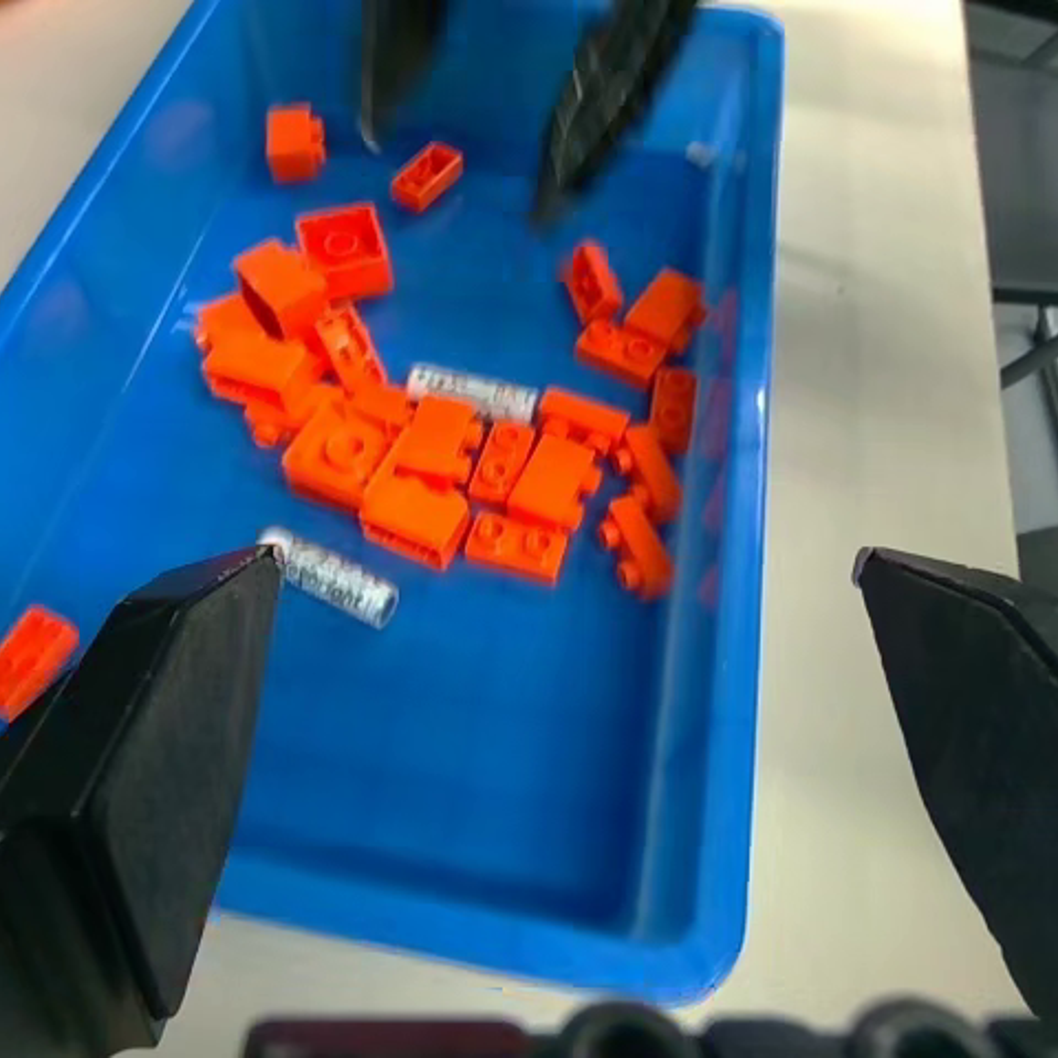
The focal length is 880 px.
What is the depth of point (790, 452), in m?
0.299
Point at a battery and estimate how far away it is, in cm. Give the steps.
Location: (474, 391)
Endpoints: (407, 379), (534, 409)
Span in the image = √((534 - 407)² + (409 - 379)²) = 130 px
Real span ≈ 4.4 cm
Depth = focal length × real span / span in the image = 880 × 4.4 / 130 = 29.8 cm
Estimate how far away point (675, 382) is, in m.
0.299
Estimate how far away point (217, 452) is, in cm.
29.1
